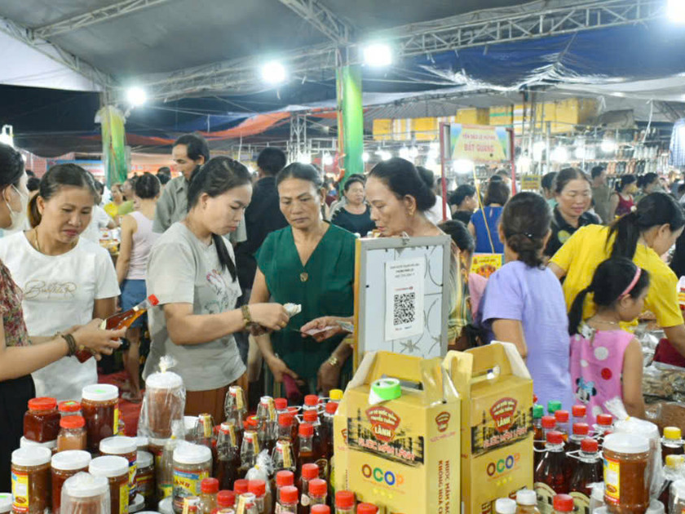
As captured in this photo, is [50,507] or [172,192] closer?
[50,507]

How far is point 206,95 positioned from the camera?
13.0m

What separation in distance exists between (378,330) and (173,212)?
280cm

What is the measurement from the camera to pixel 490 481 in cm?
132

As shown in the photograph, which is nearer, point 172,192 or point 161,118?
point 172,192

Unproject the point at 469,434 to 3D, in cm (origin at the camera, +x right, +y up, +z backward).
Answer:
(23, -33, -127)

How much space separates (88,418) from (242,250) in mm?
2812

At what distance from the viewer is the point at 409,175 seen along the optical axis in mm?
2644

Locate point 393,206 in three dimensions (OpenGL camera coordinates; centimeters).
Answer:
(20, 20, -263)

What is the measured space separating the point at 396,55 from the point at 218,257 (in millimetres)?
7717

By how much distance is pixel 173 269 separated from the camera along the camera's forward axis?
2.36m

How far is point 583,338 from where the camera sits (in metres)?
2.75

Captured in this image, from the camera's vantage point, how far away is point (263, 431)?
177 cm

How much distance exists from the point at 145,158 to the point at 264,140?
4.89m

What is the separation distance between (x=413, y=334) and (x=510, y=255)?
112 centimetres

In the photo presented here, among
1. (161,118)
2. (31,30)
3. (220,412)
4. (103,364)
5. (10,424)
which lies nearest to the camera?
(10,424)

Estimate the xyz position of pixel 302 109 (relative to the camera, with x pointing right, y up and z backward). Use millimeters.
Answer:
(-792, 2943, -13667)

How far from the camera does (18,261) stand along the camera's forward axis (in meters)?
2.34

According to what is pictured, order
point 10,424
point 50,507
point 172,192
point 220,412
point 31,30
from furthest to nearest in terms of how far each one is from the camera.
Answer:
1. point 31,30
2. point 172,192
3. point 220,412
4. point 10,424
5. point 50,507

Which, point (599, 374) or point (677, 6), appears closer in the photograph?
point (599, 374)

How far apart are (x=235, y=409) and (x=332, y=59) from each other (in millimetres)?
9235

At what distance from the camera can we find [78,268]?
2.43m

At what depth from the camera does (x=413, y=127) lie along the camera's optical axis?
1317 centimetres
